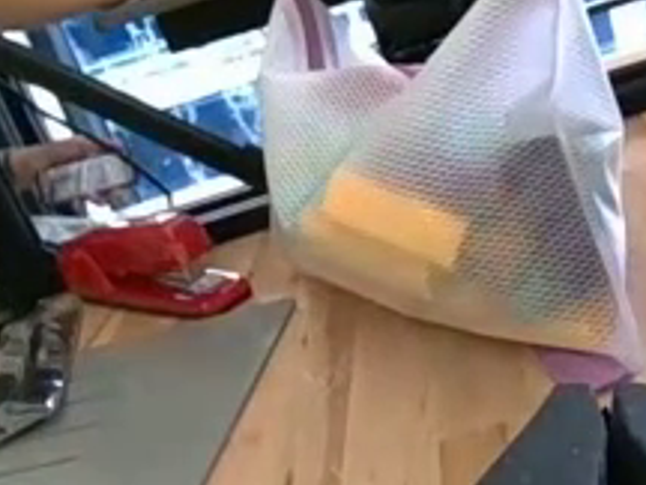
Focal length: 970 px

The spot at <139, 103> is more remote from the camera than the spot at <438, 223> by 31.8 centimeters.
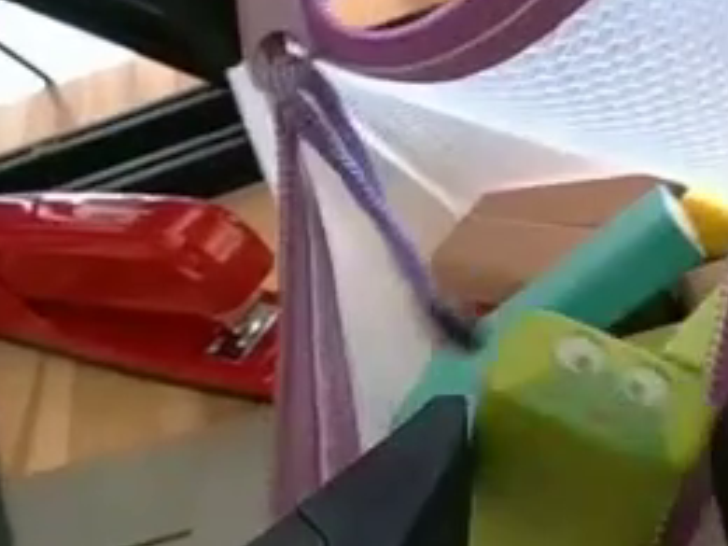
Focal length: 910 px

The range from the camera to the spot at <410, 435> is 9.2 centimeters.
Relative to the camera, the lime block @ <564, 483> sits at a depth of 10.1 centimeters.
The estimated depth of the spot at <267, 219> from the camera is 39.4 centimeters.
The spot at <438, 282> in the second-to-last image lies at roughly 46.7 centimeters from the camera.
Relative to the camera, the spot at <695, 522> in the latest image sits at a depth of 9.4 centimeters.
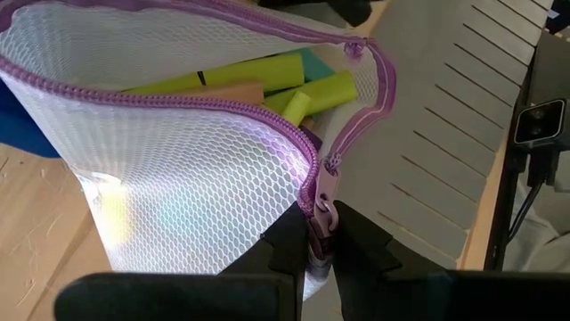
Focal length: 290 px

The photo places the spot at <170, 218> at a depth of 15.2 centimeters.
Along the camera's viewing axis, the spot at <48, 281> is 21.9 centimeters out.
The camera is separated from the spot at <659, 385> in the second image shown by 10.1 centimeters.
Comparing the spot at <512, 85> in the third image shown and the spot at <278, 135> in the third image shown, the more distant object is the spot at <512, 85> in the third image shown.
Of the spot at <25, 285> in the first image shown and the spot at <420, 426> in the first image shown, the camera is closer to the spot at <420, 426> in the first image shown.
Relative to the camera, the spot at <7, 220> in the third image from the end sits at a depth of 78.8 centimeters.
